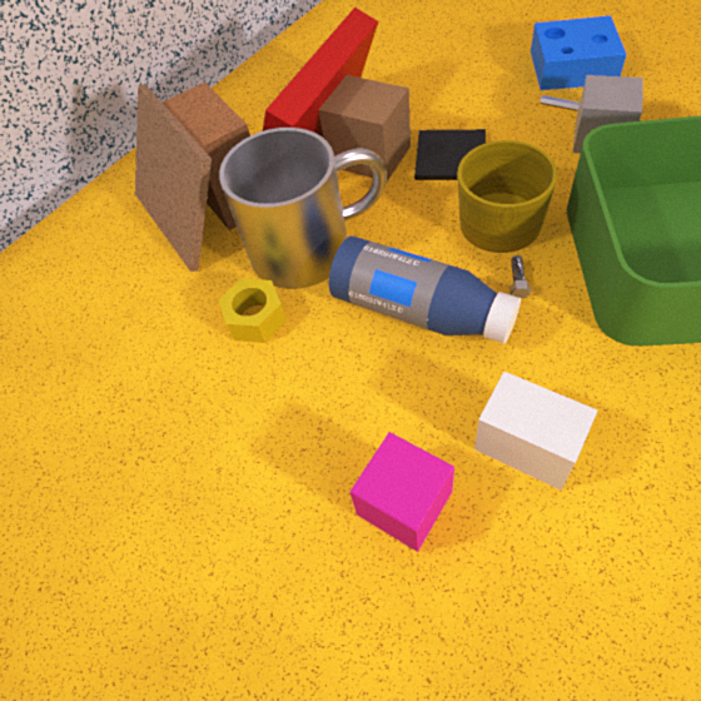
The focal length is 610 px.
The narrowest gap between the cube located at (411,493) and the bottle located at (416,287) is 8.4 centimetres.
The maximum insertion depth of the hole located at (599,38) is 0.4 centimetres.
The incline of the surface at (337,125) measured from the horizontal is 90 degrees.
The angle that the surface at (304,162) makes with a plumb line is 0 degrees.
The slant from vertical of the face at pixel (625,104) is 89 degrees.
